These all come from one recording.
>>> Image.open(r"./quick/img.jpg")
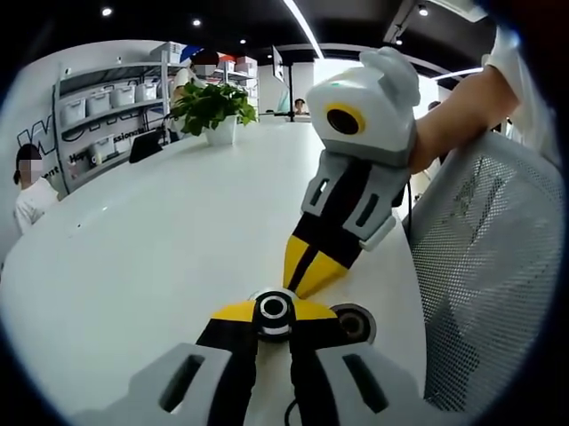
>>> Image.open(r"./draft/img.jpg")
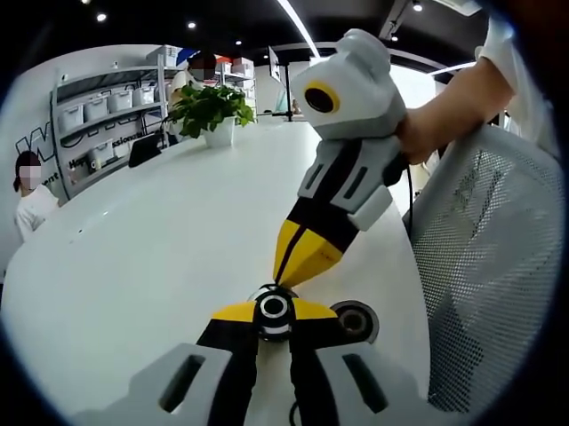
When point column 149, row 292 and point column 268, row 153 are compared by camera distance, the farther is point column 268, row 153.
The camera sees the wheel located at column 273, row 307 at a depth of 0.122 meters.
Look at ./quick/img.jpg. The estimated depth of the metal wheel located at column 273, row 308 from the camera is 0.125 meters.
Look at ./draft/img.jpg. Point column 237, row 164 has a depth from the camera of 0.482 meters.
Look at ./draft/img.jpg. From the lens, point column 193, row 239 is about 0.223 meters away.
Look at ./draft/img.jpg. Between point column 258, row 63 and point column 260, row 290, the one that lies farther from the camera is point column 258, row 63.
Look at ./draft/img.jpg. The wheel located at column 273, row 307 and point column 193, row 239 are 0.151 meters apart.
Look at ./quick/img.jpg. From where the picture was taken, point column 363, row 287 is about 0.156 meters away.
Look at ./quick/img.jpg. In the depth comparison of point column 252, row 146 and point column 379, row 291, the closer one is point column 379, row 291.
